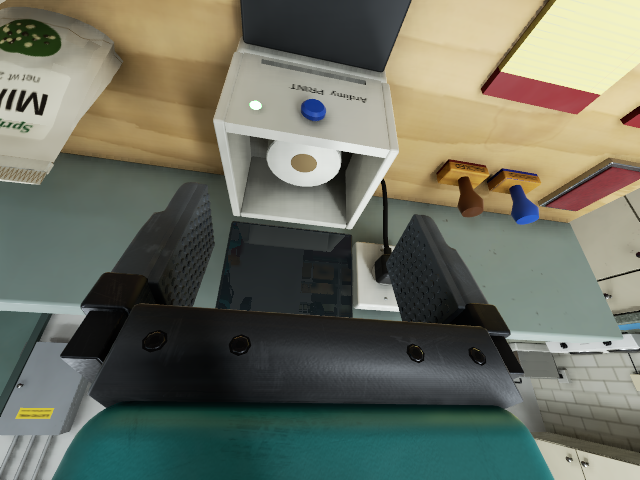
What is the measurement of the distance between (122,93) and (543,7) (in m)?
0.384

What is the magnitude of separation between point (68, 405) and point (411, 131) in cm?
267.5

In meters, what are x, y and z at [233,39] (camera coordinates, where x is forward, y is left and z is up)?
(0.223, 0.074, 0.173)

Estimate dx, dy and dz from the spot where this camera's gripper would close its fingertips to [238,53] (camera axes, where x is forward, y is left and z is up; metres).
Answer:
(0.071, 0.059, 0.140)

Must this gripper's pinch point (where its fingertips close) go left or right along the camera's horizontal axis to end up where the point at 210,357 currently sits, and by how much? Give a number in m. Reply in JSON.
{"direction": "left", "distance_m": 0.019}

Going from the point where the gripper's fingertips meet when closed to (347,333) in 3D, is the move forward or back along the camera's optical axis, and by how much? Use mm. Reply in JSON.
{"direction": "back", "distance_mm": 65}

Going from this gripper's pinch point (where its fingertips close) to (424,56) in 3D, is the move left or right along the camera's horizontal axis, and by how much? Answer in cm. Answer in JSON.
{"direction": "right", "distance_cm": 9.8}

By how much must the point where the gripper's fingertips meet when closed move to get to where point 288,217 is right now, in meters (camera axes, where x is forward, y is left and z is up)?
(0.144, 0.029, 0.019)

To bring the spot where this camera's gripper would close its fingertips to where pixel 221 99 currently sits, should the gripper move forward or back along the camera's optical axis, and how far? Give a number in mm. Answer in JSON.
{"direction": "forward", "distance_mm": 46}

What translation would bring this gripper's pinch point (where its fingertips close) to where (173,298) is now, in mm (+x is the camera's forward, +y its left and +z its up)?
(-45, 44, -25)

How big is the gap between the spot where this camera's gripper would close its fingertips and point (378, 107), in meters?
0.134

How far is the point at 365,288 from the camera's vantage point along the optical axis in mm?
316

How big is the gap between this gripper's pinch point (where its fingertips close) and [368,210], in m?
0.280

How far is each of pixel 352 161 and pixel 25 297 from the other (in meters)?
0.371

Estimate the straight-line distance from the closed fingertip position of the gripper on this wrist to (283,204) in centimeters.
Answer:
15.8

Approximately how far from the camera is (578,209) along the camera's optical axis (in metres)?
0.411

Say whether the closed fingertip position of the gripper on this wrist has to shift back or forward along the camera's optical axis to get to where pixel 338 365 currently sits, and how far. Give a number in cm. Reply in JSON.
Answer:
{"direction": "back", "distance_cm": 7.1}

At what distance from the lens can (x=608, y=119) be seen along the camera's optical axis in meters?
0.282

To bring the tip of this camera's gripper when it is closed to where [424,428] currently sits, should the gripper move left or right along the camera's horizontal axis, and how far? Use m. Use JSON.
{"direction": "right", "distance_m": 0.026}

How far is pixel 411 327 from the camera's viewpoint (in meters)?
0.071
